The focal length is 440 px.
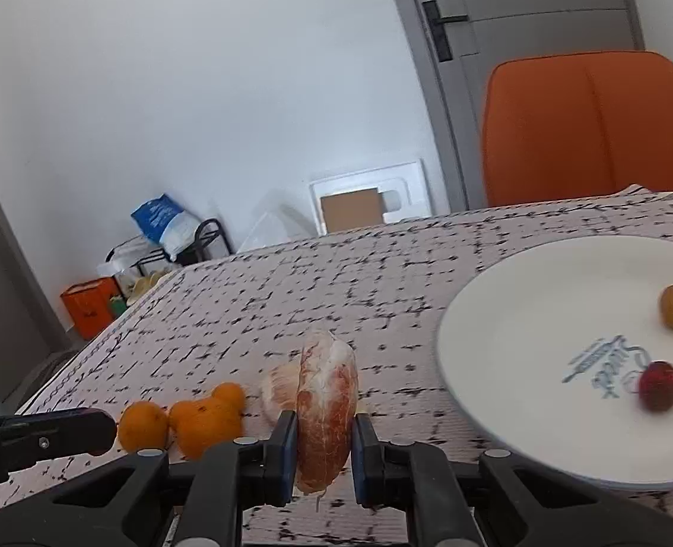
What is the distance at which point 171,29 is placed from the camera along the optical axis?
1627mm

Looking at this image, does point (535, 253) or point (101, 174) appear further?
point (101, 174)

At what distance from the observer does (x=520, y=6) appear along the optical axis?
4.174 feet

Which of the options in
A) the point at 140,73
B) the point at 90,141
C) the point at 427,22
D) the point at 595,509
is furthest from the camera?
the point at 90,141

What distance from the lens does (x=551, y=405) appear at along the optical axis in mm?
202

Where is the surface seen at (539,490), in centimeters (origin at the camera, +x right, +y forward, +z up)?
(4.0, 7.3, -4.1)

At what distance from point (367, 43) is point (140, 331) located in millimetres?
1435

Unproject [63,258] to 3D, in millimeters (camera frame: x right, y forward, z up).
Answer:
(-1694, 2394, 128)

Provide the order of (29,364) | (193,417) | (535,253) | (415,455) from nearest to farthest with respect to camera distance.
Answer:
1. (415,455)
2. (193,417)
3. (535,253)
4. (29,364)

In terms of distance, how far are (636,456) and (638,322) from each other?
0.348 feet

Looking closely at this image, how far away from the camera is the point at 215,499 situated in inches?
2.65

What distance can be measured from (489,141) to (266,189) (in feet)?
4.540

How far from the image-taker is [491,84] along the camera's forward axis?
2.113ft

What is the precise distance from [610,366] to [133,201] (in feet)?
7.429

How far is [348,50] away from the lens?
153.1 centimetres

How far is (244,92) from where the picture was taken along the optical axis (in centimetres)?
170.7

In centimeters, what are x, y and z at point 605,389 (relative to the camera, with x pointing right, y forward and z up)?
(14.3, 19.8, -5.8)

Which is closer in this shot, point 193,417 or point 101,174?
point 193,417

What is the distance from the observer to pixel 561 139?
0.626 meters

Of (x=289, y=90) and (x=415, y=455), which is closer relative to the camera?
(x=415, y=455)

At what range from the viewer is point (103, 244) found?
88.83 inches

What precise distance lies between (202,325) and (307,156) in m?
1.461

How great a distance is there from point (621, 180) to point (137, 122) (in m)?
1.967
